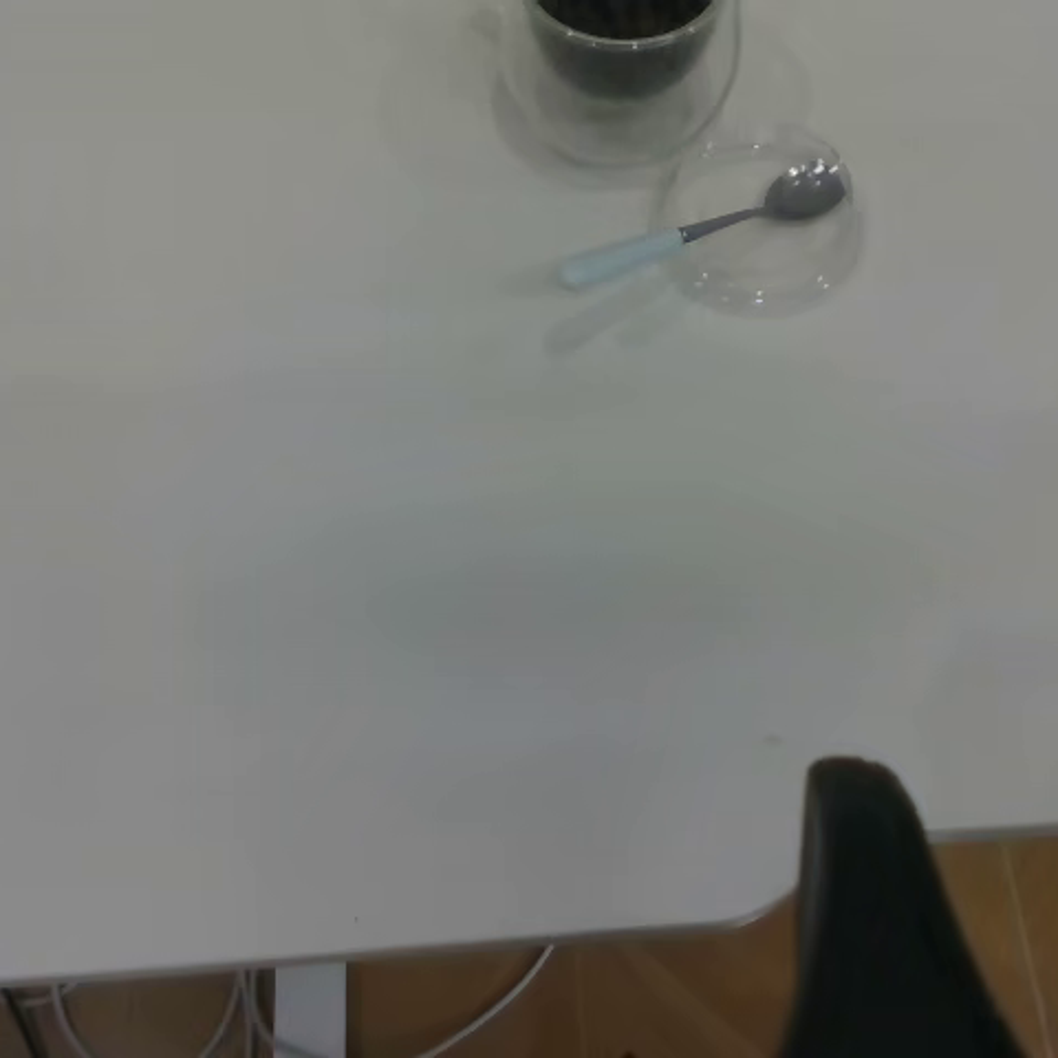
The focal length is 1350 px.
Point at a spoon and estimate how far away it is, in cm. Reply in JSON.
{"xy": [803, 192], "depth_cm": 57.8}
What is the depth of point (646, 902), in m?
0.46
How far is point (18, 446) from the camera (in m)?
0.53
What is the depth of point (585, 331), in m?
0.56
